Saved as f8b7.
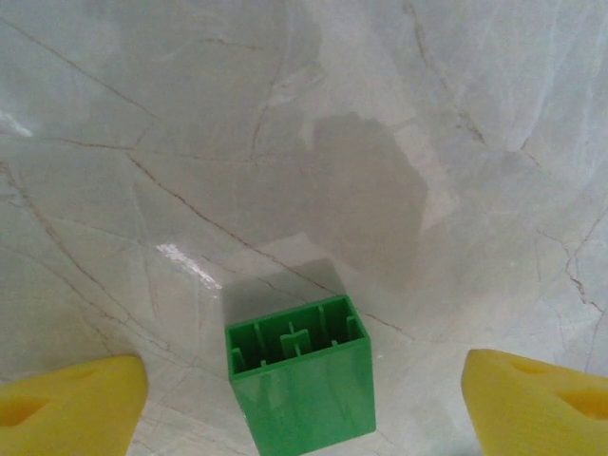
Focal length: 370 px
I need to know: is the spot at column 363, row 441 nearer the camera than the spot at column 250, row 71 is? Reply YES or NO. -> NO
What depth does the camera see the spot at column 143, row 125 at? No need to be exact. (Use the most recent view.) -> 63 mm
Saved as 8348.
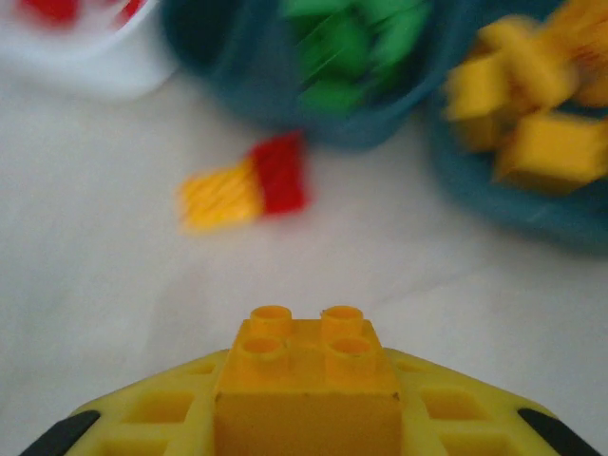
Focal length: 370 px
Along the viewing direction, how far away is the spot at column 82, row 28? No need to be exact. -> 291 mm
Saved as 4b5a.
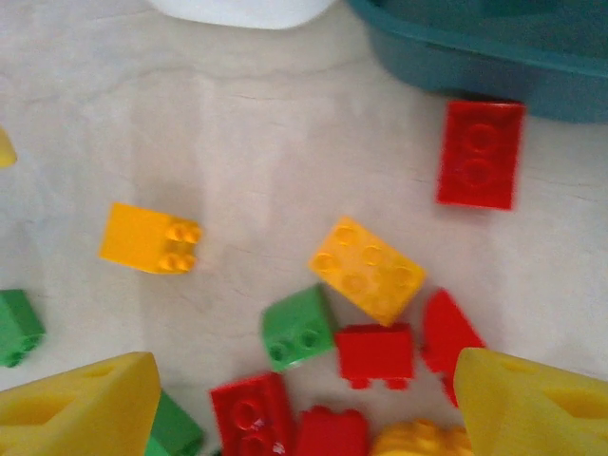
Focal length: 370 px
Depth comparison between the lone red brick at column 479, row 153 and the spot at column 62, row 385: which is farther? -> the lone red brick at column 479, row 153
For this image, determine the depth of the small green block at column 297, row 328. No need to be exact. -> 170 mm
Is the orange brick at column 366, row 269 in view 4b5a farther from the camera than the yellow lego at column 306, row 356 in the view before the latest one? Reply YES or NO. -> YES
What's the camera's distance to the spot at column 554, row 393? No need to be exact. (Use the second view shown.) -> 204 mm
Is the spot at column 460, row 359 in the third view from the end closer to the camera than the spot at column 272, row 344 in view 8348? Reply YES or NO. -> NO
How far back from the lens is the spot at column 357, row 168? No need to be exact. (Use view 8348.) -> 246 mm
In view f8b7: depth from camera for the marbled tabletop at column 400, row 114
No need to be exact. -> 72 mm
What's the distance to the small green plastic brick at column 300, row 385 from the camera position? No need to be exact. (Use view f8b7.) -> 82 mm
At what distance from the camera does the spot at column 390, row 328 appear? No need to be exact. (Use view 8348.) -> 220 mm
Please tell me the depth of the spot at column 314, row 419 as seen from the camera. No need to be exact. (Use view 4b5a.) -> 178 mm
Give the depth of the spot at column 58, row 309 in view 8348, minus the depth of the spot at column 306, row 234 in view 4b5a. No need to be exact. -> 37 mm
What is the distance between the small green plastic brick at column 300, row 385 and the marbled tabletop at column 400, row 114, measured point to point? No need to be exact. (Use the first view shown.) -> 61 mm
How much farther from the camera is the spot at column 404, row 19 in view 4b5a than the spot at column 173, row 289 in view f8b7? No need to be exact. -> 119 mm
